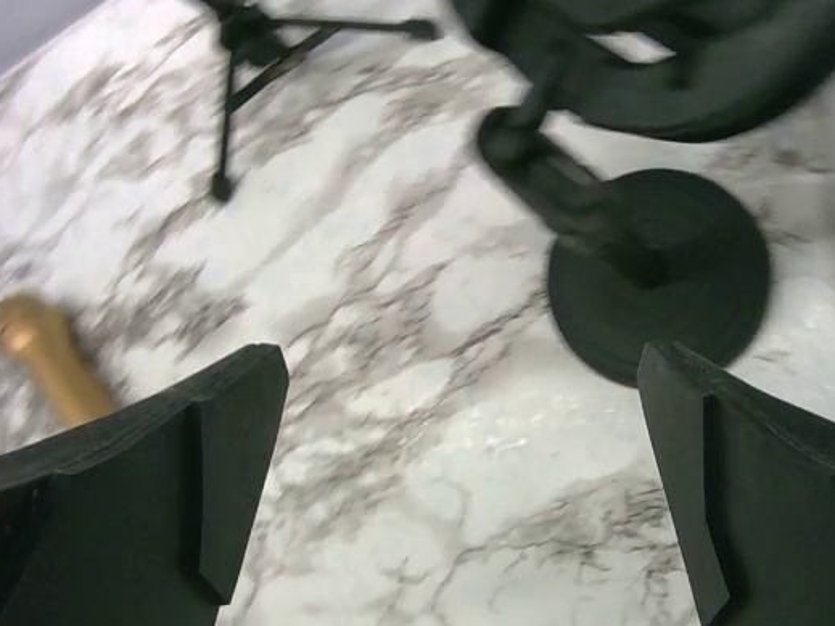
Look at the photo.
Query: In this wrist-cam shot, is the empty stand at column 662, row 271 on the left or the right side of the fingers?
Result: Right
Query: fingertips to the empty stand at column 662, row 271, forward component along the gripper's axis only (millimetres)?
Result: 111 mm
